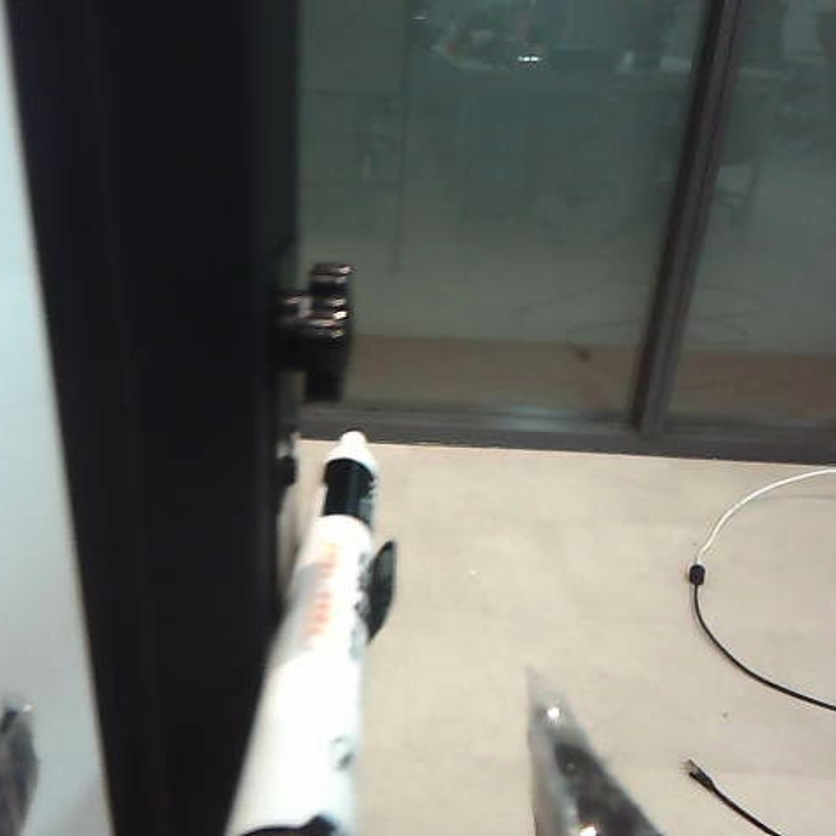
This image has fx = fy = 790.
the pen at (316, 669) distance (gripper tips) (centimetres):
2.0
